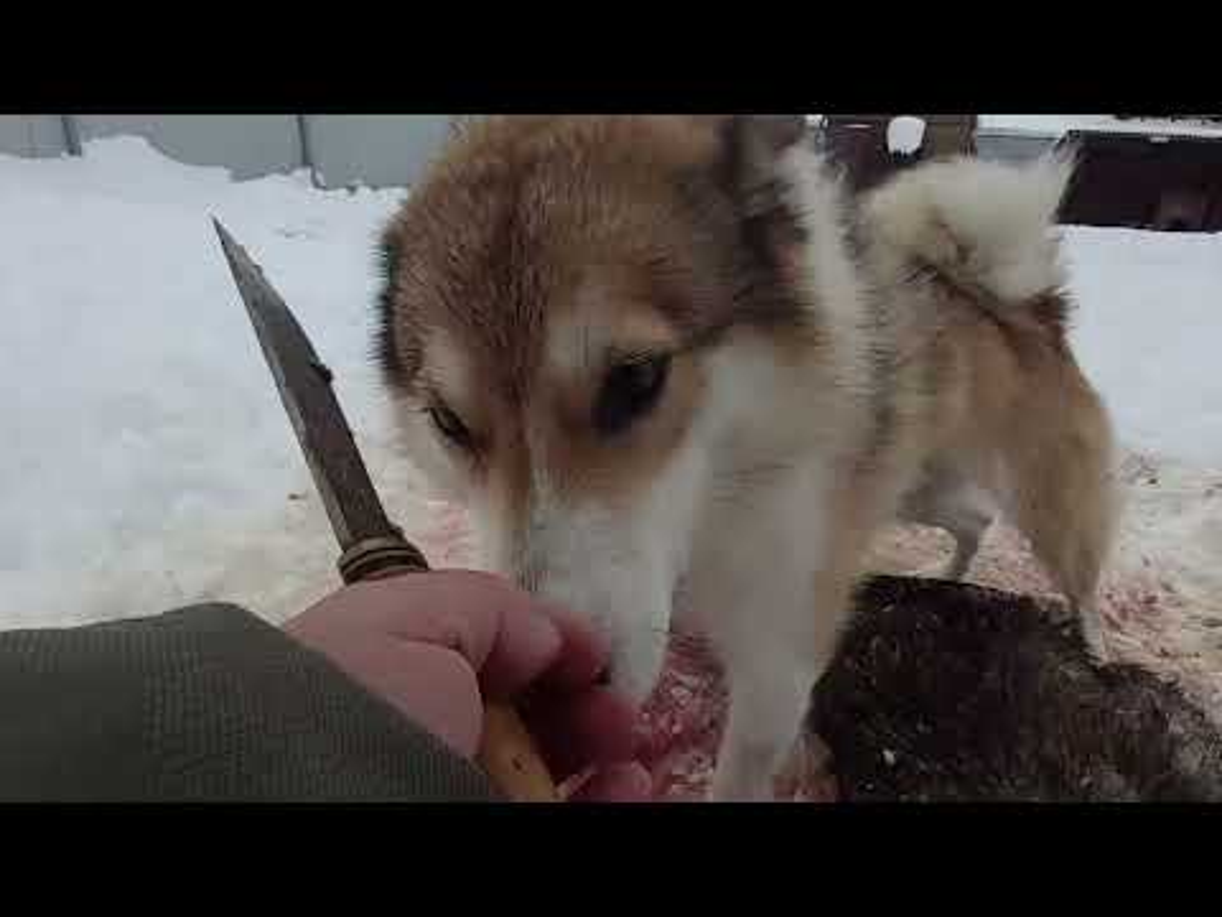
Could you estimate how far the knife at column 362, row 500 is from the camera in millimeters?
384 mm
